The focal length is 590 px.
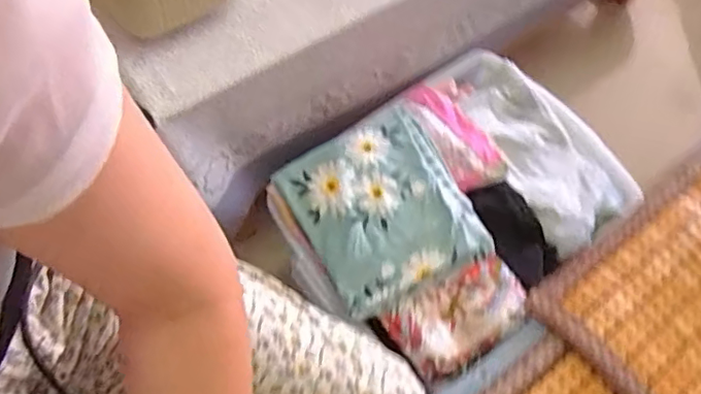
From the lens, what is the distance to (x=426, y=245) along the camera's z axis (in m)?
0.712

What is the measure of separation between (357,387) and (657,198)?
474 mm

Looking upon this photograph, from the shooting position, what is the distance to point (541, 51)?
3.947 ft

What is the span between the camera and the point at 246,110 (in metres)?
0.734

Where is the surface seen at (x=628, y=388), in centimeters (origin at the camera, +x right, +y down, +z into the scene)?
(28.1, 19.4, 59.9)

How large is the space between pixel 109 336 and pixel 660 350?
21.41 inches

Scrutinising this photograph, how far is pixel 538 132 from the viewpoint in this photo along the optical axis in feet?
2.777

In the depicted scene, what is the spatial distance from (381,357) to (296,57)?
37.4 centimetres

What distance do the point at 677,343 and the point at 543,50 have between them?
73.7 centimetres

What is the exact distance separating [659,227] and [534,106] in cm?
25.2

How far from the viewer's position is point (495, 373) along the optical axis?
0.618 metres

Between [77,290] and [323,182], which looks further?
[323,182]

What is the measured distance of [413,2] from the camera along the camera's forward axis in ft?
2.526

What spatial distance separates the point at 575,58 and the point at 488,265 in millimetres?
828

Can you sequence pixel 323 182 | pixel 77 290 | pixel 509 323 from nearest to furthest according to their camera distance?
pixel 77 290
pixel 509 323
pixel 323 182

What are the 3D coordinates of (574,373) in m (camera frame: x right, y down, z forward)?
(0.229, 0.181, 0.605)

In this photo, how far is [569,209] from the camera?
79.3 centimetres

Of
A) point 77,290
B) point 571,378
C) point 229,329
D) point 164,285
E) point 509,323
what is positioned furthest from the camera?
point 509,323

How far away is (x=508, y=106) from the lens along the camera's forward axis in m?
0.864

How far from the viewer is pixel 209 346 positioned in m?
0.340

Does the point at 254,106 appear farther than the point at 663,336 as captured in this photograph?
Yes

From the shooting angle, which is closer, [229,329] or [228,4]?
[229,329]

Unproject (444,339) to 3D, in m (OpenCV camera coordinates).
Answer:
(0.110, 0.167, 0.691)
